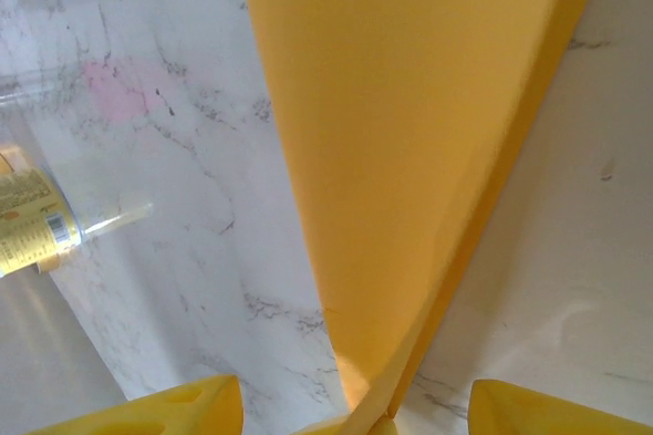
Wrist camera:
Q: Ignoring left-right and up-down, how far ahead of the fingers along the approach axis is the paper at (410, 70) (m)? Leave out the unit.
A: 0.028
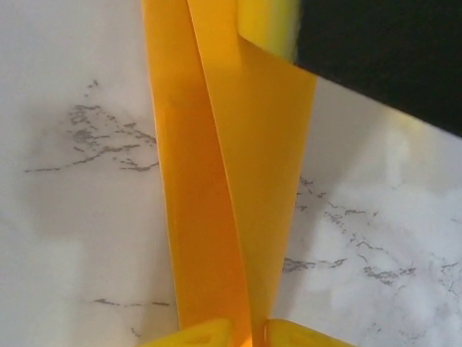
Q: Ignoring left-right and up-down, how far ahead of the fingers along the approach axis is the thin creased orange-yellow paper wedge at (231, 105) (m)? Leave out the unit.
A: 0.021
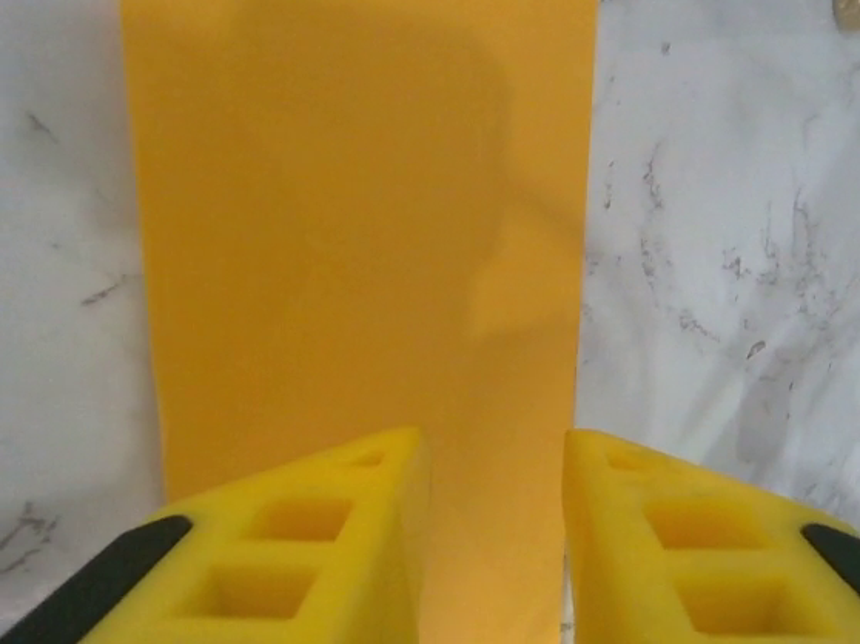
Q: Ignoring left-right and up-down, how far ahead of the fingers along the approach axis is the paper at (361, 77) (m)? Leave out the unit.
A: 0.036
